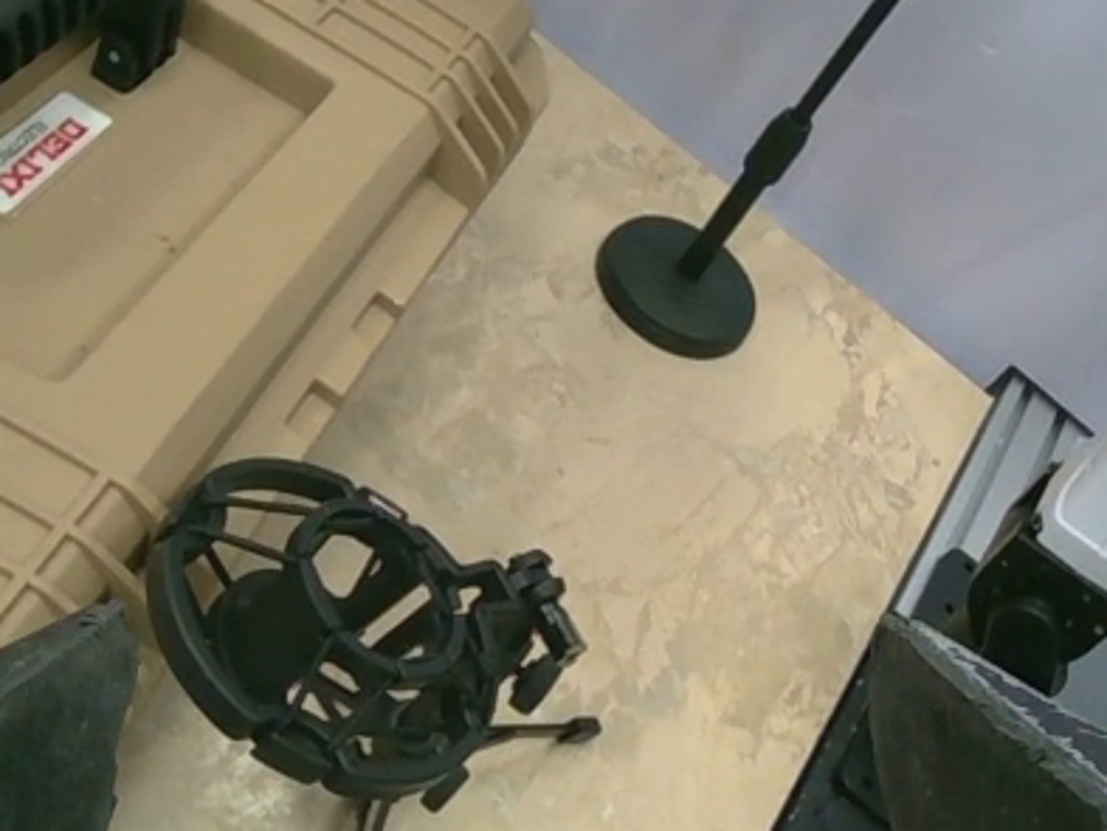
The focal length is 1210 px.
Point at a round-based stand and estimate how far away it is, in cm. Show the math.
Pixel: (694, 316)
Edge pixels: (606, 237), (745, 338)
Span in pixels = √((745 − 606)² + (338 − 237)²) = 172 px
Actual span ≈ 10.9 cm
Distance = focal length × actual span ÷ span in pixels = 1210 × 10.9 ÷ 172 = 76.7 cm
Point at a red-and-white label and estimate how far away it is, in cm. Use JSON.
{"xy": [54, 133], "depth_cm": 38.7}
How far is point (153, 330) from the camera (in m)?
0.339
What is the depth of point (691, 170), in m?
0.874
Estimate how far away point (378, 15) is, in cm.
46.1
